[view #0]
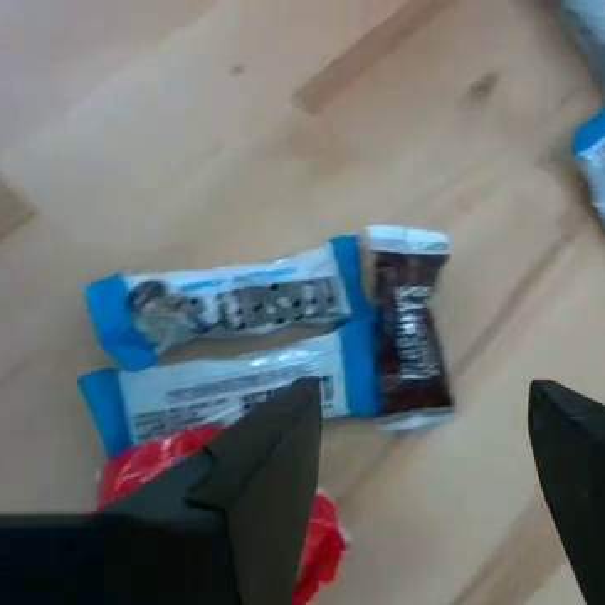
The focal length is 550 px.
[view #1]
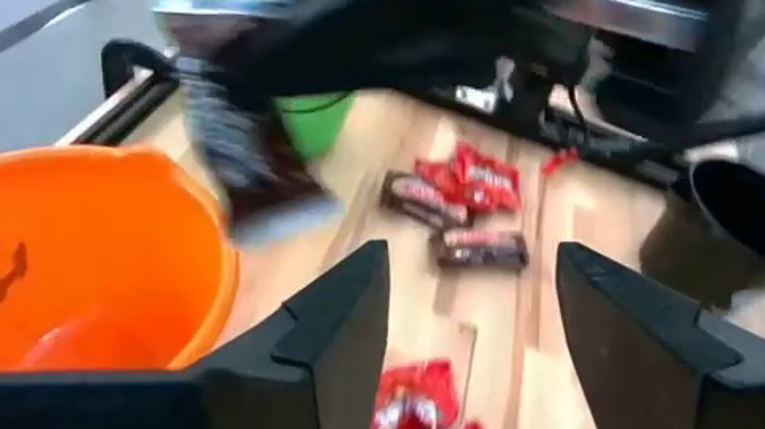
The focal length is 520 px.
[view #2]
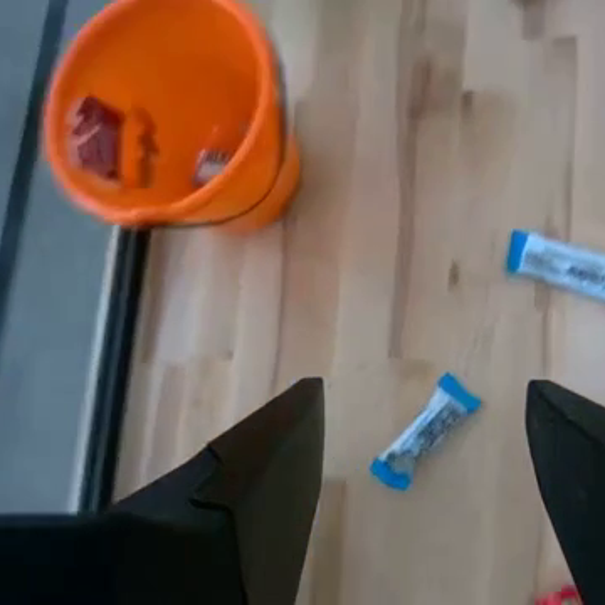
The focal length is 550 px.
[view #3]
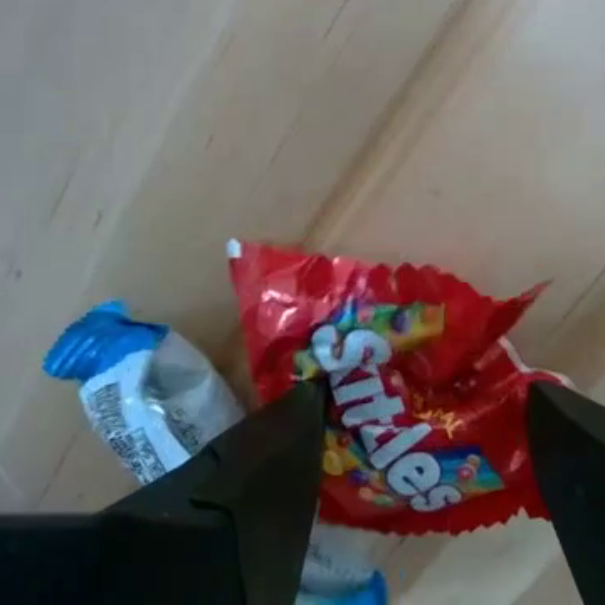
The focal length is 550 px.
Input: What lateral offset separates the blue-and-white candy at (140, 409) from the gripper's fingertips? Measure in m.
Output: Left: 0.055 metres
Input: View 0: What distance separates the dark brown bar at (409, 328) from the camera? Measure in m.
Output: 0.193 metres
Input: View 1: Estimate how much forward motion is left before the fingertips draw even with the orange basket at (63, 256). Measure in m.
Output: 0.190 metres
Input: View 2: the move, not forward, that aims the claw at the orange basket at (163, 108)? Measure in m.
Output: Left: 0.185 metres and up: 0.057 metres
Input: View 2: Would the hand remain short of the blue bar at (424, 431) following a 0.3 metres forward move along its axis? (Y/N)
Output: N
